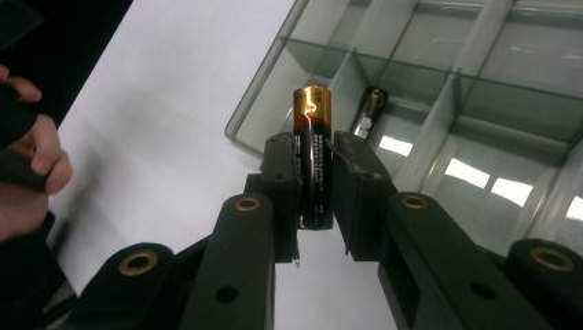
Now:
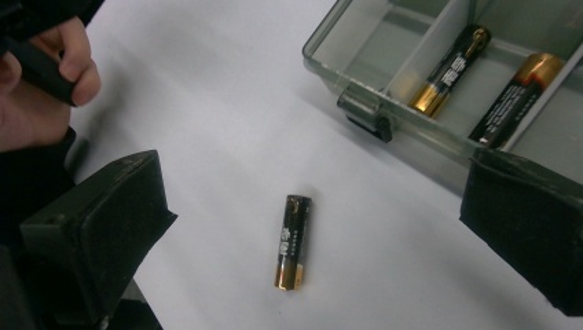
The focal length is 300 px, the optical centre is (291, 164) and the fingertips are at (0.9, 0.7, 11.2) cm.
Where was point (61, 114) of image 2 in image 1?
[38, 204]
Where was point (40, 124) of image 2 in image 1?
[17, 216]
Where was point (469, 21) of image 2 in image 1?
[367, 83]
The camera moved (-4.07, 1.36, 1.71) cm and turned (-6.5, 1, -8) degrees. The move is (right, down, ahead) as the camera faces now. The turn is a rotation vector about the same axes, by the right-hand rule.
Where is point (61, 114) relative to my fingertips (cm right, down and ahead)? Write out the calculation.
Match in image 1: (38, 204)
Lens distortion: small
Without the rotation = (38, 204) rotated by (6.5, -1, 8) degrees = (29, 134)
Shift in x = 29 - 61 = -32 px
Pixels from centre = 29 - 291 = -262 px
Depth = (focal length · move right - pixels from centre · move ahead) / shift = (300 · (-4.07) - (-262) · 1.71) / (-32) = (-1221 - (-448.02)) / (-32) = -772.98 / (-32) = 24.2 cm
Right of the camera ≈ -18.8 cm
Down from the camera ≈ -4.1 cm
From the fingertips = (right, down, depth) - fingertips = (-18.8, -4.1, 24.2) - (0.9, 0.7, 11.2) = (-19.7, -4.8, 13.0) cm
Between the fingers? no
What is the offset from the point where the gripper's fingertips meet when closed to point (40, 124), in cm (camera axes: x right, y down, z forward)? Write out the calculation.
Match in image 1: (17, 216)
Lens distortion: small
Without the rotation = (17, 216) rotated by (6.5, -1, 8) degrees = (7, 143)
Shift in x = 7 - 40 = -33 px
Pixels from centre = 7 - 291 = -284 px
Depth = (focal length · move right - pixels from centre · move ahead) / shift = (300 · (-4.07) - (-284) · 1.71) / (-33) = (-1221 - (-485.64)) / (-33) = -735.36 / (-33) = 22.3 cm
Right of the camera ≈ -18.9 cm
Down from the camera ≈ -3.0 cm
From the fingertips = (right, down, depth) - fingertips = (-18.9, -3.0, 22.3) - (0.9, 0.7, 11.2) = (-19.8, -3.7, 11.1) cm
Between the fingers? no
